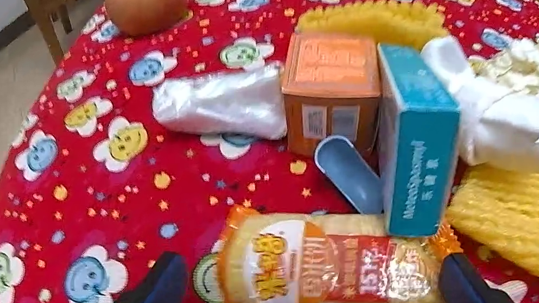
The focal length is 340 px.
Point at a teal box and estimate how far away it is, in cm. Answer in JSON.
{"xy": [422, 151], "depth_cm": 9.6}
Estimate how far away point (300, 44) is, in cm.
16.0
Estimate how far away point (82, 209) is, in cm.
15.1
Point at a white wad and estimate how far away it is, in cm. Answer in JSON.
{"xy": [506, 124], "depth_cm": 12.3}
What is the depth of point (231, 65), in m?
0.221
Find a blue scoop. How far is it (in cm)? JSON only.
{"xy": [348, 178], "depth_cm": 14.9}
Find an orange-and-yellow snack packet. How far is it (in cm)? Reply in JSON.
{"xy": [329, 275], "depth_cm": 11.4}
